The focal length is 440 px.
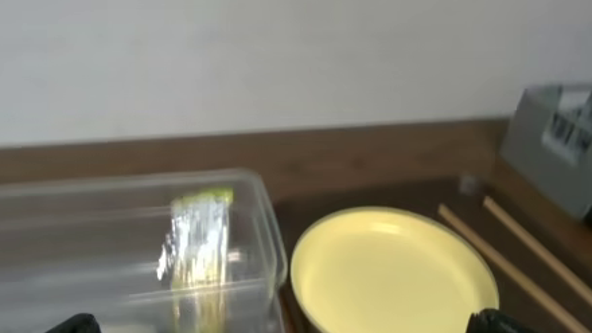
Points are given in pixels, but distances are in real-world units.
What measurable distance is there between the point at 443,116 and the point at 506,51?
130 millimetres

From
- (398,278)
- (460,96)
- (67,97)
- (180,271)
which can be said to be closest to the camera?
(180,271)

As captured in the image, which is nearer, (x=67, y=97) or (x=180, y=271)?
(x=180, y=271)

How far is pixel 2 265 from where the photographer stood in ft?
1.240

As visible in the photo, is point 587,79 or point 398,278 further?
point 587,79

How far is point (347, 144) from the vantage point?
2.087 ft

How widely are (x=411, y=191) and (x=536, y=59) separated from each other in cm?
34.3

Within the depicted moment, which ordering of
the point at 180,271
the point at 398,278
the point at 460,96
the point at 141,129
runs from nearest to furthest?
the point at 180,271
the point at 398,278
the point at 141,129
the point at 460,96

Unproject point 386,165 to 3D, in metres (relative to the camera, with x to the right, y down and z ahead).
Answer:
(0.122, 0.000, 0.594)

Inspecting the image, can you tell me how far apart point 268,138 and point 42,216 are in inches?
13.16

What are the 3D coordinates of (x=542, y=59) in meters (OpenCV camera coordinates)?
(0.385, -0.167, 0.695)

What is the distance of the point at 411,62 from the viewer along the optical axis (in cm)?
64.7

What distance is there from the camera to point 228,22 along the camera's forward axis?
0.558 meters

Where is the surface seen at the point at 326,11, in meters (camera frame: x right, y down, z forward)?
(0.039, -0.203, 0.579)

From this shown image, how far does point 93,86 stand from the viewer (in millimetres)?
563

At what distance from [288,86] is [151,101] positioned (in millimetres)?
190

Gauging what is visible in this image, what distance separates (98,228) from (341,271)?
0.225 metres

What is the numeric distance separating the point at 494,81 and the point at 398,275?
1.389ft

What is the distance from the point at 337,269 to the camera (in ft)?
1.379

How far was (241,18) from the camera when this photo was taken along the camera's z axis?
1.838 feet

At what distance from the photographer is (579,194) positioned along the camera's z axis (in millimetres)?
512

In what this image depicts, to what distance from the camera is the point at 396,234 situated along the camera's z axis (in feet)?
1.525

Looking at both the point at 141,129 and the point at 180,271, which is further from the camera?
the point at 141,129
